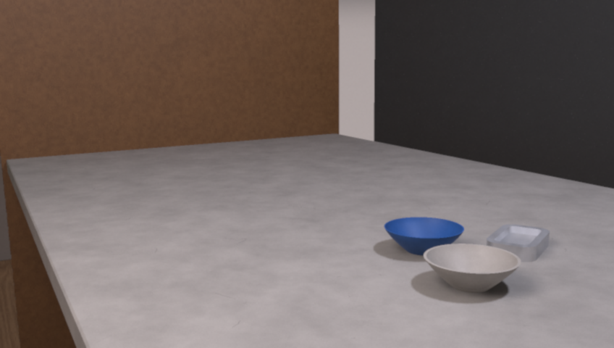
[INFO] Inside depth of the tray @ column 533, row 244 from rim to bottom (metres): 0.008 metres
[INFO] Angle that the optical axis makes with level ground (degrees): 11 degrees
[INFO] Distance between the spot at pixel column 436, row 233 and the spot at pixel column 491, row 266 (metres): 0.121 metres
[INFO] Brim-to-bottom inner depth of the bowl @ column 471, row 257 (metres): 0.022 metres
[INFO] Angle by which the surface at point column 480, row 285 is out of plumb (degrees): 46 degrees
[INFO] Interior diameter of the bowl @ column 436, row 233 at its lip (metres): 0.084 metres
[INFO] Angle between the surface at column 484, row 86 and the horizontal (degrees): 90 degrees
